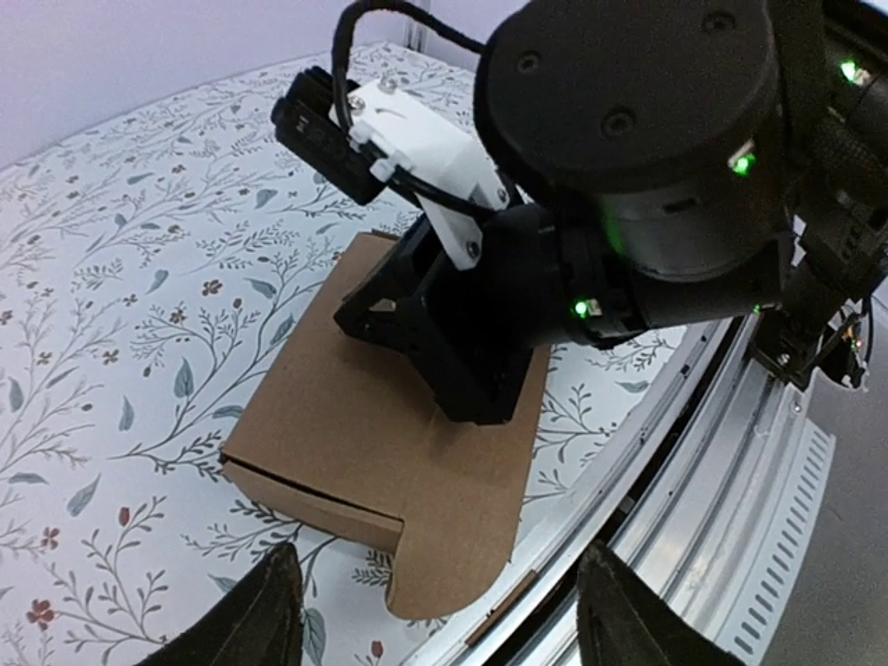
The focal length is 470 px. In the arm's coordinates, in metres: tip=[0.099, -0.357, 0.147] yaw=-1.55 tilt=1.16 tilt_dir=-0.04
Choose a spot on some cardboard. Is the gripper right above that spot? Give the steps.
Cardboard: pixel (343, 443)
Where the gripper would land: (406, 617)
Gap right in the image ≈ -0.031 m
Gap up in the image ≈ 0.074 m
Image right, in the arm's axes = (cos(yaw), sin(yaw)) = (cos(-1.55), sin(-1.55)) = (0.021, -1.000)
Image up, in the arm's axes = (-sin(yaw), cos(yaw)) = (1.000, 0.021)
Move = gap right * image right + gap up * image up = -0.031 * (0.021, -1.000) + 0.074 * (1.000, 0.021) = (0.073, 0.033) m
Target = tip + move = (0.099, -0.357) + (0.073, 0.033) = (0.172, -0.324) m
Distance to move = sqrt(0.073^2 + 0.033^2) = 0.080 m
Lined up (within 0.02 m)? 0.080 >= 0.02, so no
